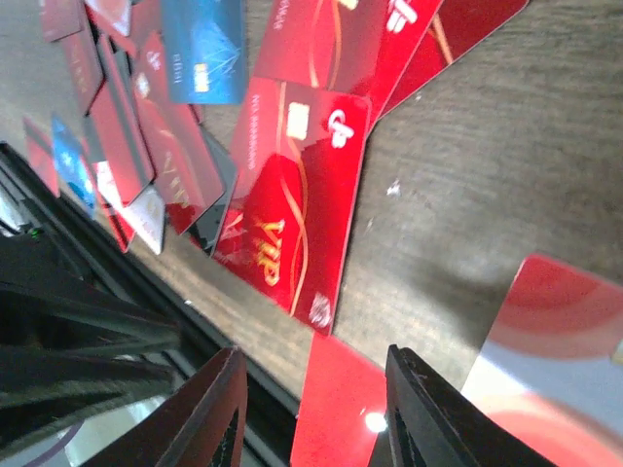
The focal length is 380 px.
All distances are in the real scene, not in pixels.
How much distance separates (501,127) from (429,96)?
2.0cm

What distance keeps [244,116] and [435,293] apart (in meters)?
0.094

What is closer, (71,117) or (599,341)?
(599,341)

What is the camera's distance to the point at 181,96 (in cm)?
16.9

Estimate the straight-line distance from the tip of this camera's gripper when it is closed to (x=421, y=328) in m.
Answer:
0.037

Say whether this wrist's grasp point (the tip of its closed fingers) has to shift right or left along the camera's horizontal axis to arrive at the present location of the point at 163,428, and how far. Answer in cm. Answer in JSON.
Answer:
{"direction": "left", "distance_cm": 2.4}

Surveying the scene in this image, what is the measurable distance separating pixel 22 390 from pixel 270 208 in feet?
0.326

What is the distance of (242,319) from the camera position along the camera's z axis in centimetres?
18.1

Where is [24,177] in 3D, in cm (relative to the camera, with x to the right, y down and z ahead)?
(-32.9, -6.5, 43.4)

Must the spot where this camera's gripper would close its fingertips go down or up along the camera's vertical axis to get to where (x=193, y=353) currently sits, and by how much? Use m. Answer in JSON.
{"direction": "down", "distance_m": 0.038}

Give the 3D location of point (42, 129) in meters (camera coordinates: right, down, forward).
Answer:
(-0.241, -0.094, 0.339)

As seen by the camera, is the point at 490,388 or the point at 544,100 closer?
the point at 544,100

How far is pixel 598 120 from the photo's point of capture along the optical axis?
0.074 metres

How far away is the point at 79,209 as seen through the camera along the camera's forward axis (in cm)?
31.9

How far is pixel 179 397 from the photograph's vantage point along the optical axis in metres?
0.067

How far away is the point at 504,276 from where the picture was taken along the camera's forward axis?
0.093 meters

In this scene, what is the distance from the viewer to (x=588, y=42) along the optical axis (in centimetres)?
7.2

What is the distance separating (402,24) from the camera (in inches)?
3.71

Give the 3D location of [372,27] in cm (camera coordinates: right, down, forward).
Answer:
(1.7, -5.5, 10.0)

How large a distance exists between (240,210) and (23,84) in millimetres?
325

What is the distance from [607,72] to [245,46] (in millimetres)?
109

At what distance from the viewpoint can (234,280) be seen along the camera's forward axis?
0.177 metres

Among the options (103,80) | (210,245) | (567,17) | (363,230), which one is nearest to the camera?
(567,17)

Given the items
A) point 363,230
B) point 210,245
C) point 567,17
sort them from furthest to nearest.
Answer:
point 210,245 → point 363,230 → point 567,17

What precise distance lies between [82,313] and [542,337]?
0.472ft

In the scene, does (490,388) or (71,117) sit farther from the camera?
(71,117)

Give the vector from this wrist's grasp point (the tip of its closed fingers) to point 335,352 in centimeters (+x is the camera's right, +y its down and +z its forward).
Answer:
(0.8, 1.0, 4.6)
